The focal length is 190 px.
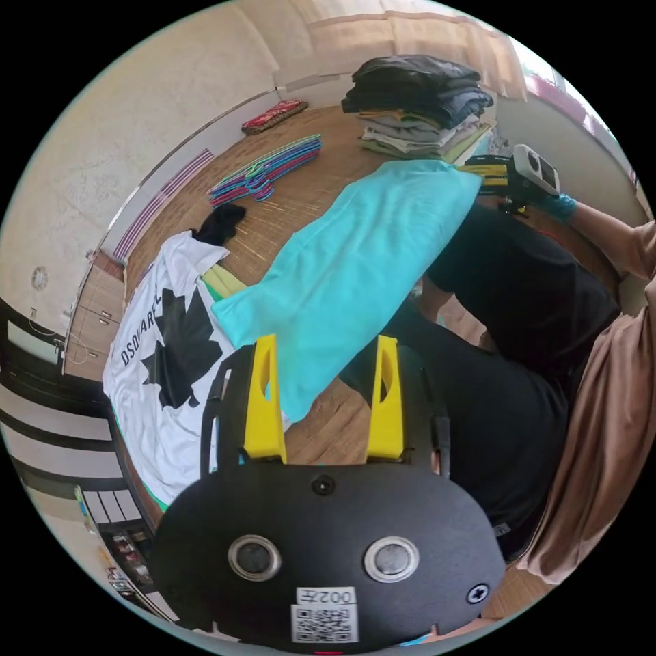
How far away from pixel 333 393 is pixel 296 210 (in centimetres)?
73.8

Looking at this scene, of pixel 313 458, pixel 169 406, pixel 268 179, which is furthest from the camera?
pixel 313 458

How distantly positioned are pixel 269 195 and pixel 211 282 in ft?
1.230

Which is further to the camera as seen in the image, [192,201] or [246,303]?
[192,201]

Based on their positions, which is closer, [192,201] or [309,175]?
[309,175]

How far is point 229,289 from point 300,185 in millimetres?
411

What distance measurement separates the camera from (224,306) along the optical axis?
0.303m

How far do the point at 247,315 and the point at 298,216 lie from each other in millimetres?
306

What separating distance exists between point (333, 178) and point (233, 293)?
44.9cm

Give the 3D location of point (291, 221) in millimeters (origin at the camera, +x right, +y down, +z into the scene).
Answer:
(-100, -285, 438)

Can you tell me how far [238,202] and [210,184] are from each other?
705mm

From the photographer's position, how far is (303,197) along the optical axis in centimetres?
46.9

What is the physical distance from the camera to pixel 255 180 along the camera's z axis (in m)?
0.453

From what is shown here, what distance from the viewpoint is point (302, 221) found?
0.425 m

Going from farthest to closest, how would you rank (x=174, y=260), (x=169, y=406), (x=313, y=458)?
(x=313, y=458), (x=174, y=260), (x=169, y=406)

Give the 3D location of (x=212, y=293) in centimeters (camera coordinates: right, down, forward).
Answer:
(-25.0, -8.5, 36.1)

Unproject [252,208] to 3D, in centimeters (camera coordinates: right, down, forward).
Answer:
(-25.8, -41.1, 53.0)

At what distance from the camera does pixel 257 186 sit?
1.577ft

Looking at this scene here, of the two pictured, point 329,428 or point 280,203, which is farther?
point 329,428

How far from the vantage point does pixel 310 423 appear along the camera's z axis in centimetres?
85.3

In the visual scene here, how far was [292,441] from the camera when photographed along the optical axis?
850mm

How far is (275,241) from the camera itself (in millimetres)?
428

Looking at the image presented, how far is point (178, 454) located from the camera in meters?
0.267
